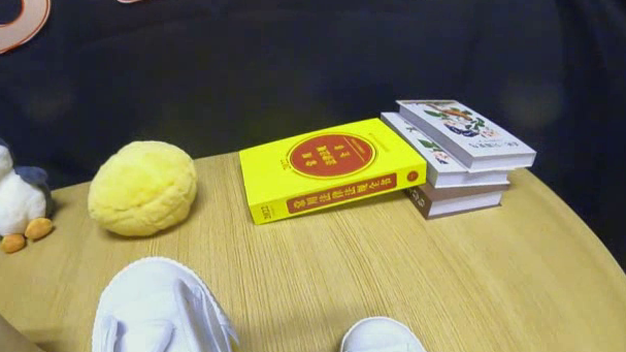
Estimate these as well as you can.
how far away is the spot at x=321, y=96 from the camera in this shot
I need it in centimetres. Answer in a sentence.

The camera is separated from the spot at x=321, y=96 by 69.2 centimetres.

From this vantage point, how far off is the white shoe at pixel x=162, y=341? I need it in centimetres. Answer in a sentence.

The distance from the camera to the white shoe at pixel x=162, y=341 comes out to 10.5 centimetres.

How far does the spot at x=307, y=231 lie from the point of view of this shot? I need it in centimetres. Answer in a sentence.

The picture puts the spot at x=307, y=231 at a depth of 43.9 centimetres.

Depth ordering question: the spot at x=126, y=116 in front of the spot at x=169, y=156 relative to the camera? True or false?

false

hey which is further back, the spot at x=432, y=203 or the spot at x=84, y=168
Answer in a sentence.

As for the spot at x=432, y=203 and the spot at x=84, y=168, the farther away is the spot at x=84, y=168.

